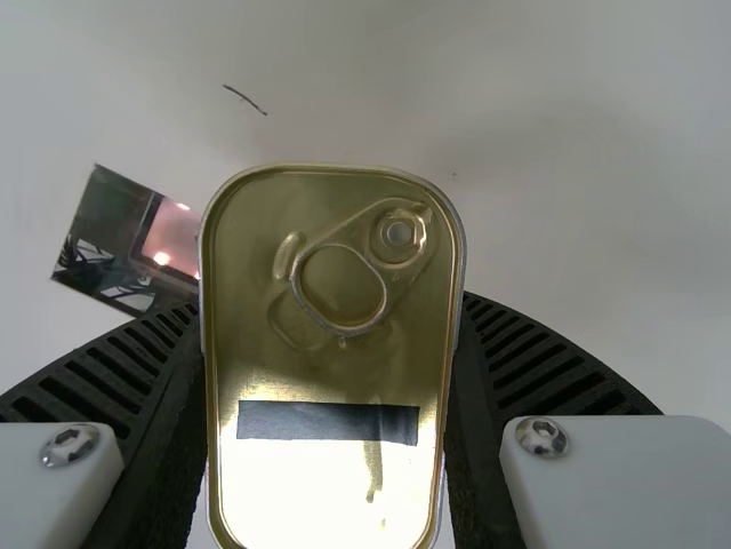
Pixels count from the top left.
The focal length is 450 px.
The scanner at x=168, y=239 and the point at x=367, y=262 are 0.154 m apart.
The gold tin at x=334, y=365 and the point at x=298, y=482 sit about 0.027 m from each other.
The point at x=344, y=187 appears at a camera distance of 0.088 m.
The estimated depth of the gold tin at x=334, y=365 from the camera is 0.093 m.
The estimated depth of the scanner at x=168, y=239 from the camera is 0.212 m.
